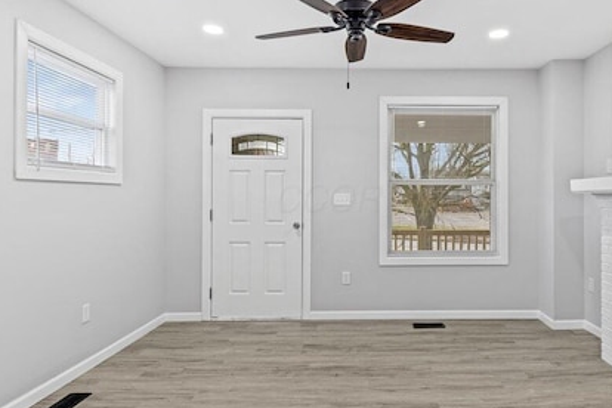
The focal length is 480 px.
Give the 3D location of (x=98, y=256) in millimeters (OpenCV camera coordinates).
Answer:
(-1499, 383, 3758)

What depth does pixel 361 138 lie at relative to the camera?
4.74 metres

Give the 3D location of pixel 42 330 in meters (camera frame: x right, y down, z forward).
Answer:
(-1.58, 0.77, 3.16)

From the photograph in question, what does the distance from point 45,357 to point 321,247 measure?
2.43 m

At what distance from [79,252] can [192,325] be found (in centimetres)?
158

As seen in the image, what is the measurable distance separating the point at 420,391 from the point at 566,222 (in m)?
2.31

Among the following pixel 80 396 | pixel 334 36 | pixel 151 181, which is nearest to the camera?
pixel 80 396

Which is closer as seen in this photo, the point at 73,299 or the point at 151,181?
the point at 73,299

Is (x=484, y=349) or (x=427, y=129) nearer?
(x=484, y=349)

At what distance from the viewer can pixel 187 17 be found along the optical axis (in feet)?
11.5

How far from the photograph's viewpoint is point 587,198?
159 inches

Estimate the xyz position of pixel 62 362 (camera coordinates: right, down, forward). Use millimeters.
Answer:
(-1556, 1032, 3371)

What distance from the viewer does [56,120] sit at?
3.39m

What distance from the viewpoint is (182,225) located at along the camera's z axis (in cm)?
495

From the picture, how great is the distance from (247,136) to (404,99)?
1.61 metres

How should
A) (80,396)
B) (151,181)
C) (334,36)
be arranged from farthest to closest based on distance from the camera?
(151,181) > (334,36) > (80,396)

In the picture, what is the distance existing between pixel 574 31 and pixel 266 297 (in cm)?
364

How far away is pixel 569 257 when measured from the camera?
4178 mm

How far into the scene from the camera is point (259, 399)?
299cm

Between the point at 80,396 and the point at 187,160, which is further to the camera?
the point at 187,160

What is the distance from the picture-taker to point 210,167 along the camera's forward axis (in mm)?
4901

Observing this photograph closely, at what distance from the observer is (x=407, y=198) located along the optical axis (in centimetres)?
483

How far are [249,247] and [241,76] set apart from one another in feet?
5.59
